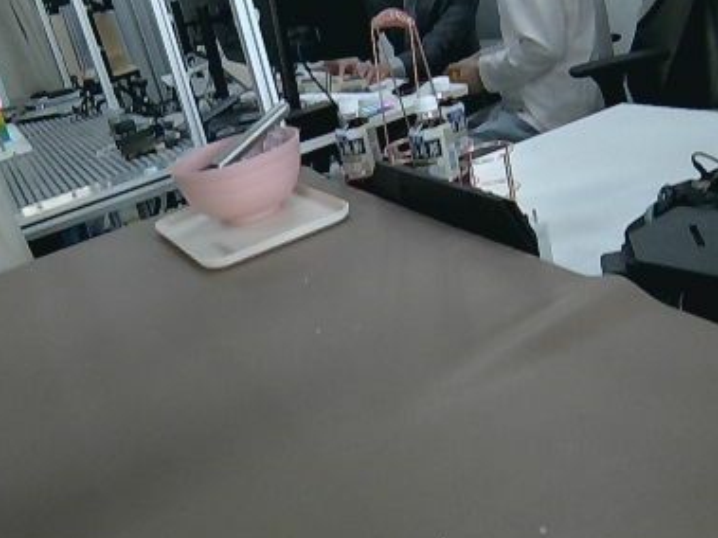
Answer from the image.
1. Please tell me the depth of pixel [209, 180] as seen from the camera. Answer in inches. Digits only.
46.9
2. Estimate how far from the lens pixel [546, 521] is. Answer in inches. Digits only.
20.7
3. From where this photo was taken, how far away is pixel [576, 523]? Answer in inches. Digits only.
20.4
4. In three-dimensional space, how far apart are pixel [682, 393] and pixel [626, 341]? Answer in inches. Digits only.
3.6
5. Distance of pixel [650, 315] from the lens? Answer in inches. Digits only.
29.3
